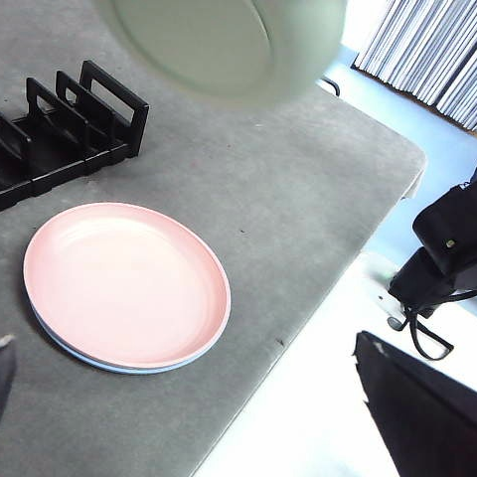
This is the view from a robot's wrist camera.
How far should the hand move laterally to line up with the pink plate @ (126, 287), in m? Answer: Something like 0.063 m left.
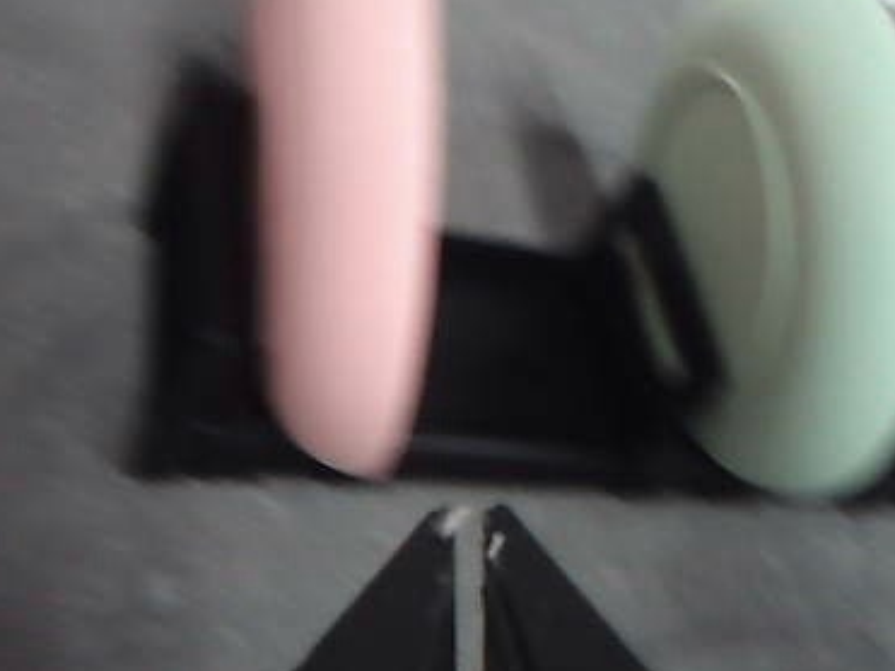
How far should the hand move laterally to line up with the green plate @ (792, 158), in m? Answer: Something like 0.098 m right.
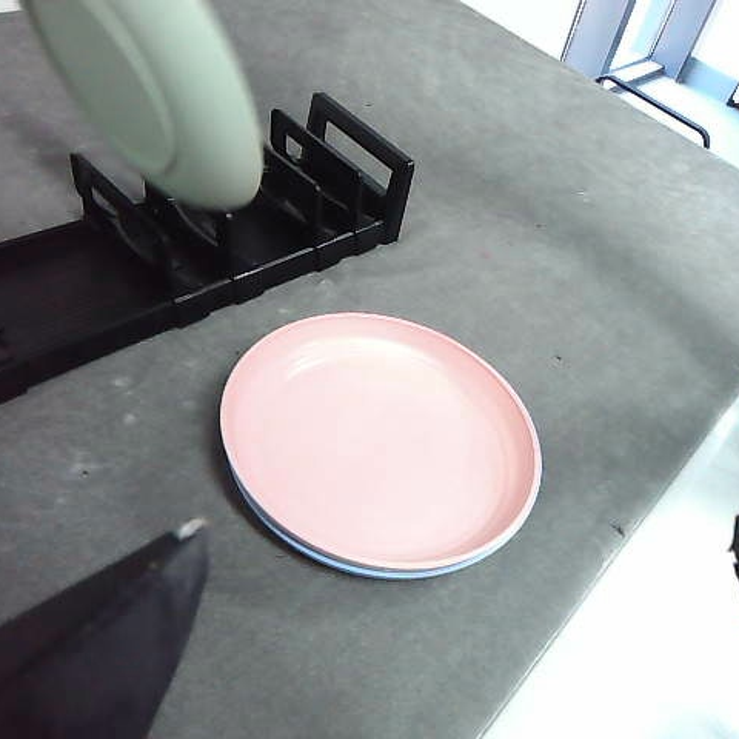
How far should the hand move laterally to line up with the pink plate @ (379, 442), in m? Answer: Something like 0.063 m left.
